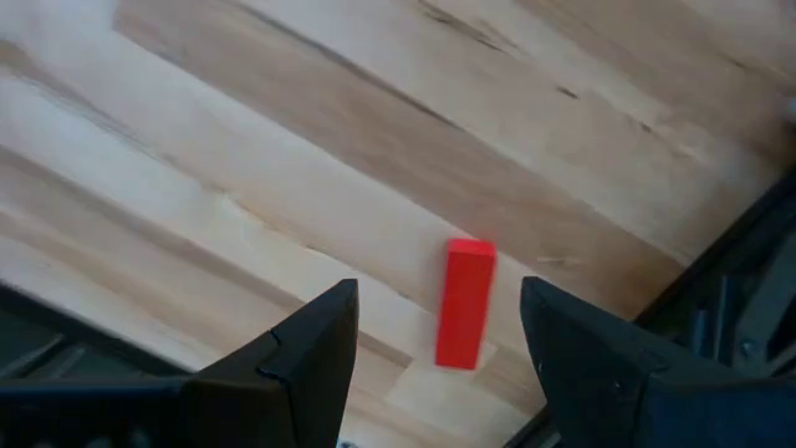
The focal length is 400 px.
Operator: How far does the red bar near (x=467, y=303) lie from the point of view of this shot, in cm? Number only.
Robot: 21.6
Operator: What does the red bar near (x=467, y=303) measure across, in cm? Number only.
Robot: 2.6
